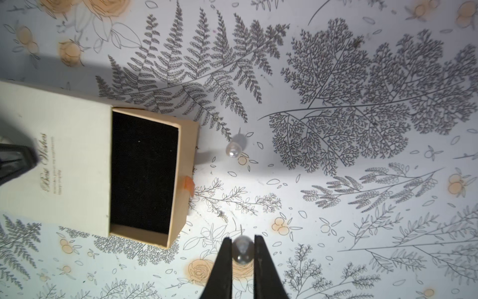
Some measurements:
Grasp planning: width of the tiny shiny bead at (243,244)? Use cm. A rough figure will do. Roughly 1 centimetre.
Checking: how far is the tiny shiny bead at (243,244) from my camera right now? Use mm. Around 87 millimetres.
